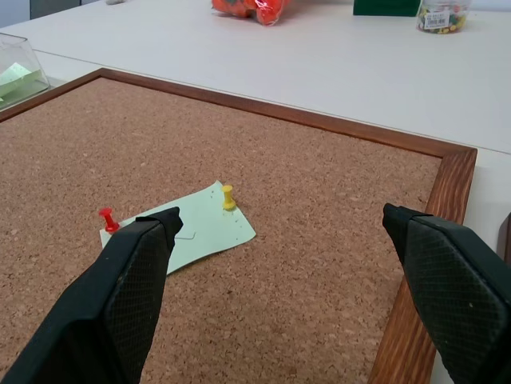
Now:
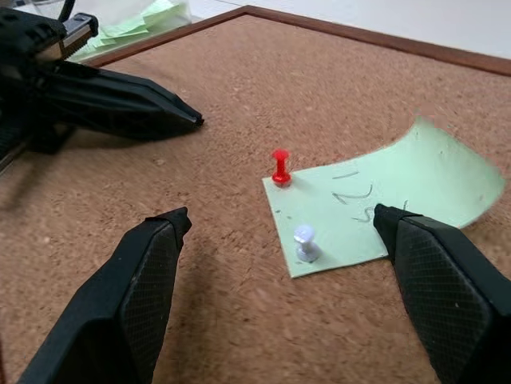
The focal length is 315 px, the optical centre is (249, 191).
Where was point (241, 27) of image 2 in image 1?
[95, 92]
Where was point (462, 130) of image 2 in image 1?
[246, 166]
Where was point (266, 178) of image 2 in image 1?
[102, 230]
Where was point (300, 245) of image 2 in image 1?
hidden
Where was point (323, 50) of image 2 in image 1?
[161, 109]
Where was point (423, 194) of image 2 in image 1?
[211, 220]
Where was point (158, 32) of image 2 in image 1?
[16, 99]
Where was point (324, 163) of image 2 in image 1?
[148, 209]
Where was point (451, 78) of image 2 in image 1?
[248, 125]
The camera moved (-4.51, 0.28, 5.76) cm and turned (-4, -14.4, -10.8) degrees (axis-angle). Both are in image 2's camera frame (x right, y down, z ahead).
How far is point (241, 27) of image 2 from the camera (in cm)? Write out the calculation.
Match in image 1: (95, 92)
Lens distortion: small
Corrected for the turn = (95, 92) rotated by (4, 14.4, 10.8) degrees = (202, 57)
Disparity in x = 202 - 241 = -39 px
Pixels from centre = 202 - 249 = -47 px
Depth = (focal length × move right - pixels from centre × move ahead) / disparity = (315 × (-4.51) - (-47) × 5.76) / (-39) = (-1420.65 - (-270.72)) / (-39) = -1149.93 / (-39) = 29.5 cm
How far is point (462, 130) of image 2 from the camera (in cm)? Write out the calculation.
Match in image 1: (246, 166)
Lens distortion: small
Corrected for the turn = (246, 166) rotated by (4, 14.4, 10.8) degrees = (334, 150)
Disparity in x = 334 - 462 = -128 px
Pixels from centre = 334 - 249 = 85 px
Depth = (focal length × move right - pixels from centre × move ahead) / disparity = (315 × (-4.51) - 85 × 5.76) / (-128) = (-1420.65 - 489.6) / (-128) = -1910.25 / (-128) = 14.9 cm
